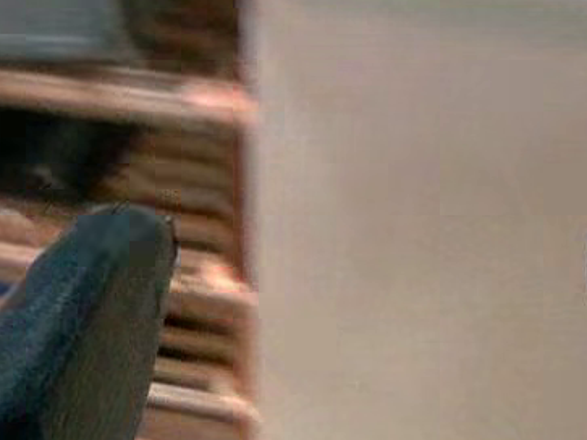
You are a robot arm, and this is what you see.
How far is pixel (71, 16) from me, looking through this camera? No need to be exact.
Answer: Around 0.47 m.
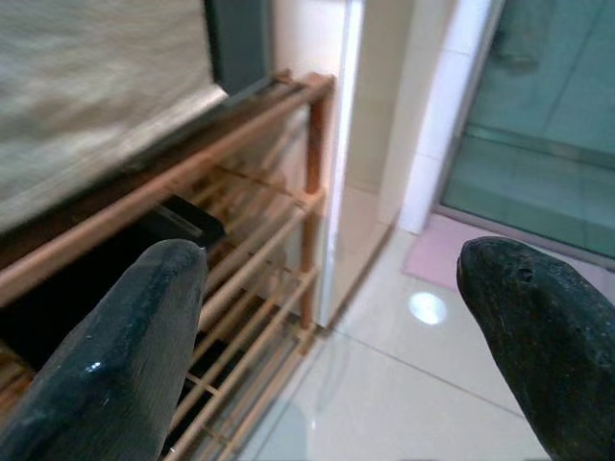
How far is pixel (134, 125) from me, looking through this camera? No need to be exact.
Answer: Around 0.28 m.
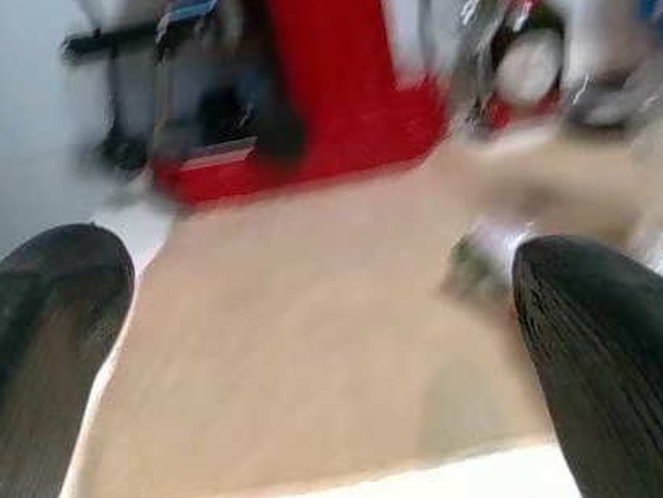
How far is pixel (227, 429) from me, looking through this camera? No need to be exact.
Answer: Around 0.25 m.
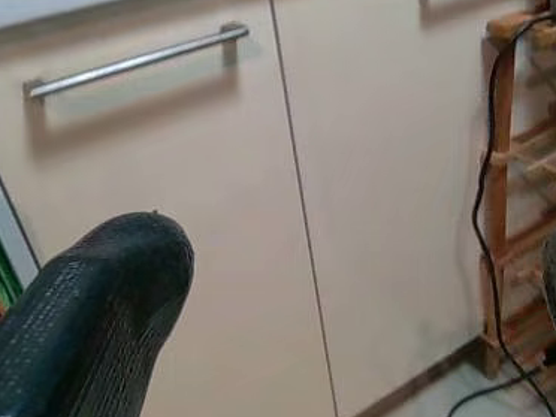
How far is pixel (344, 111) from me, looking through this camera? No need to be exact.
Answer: Around 0.68 m.
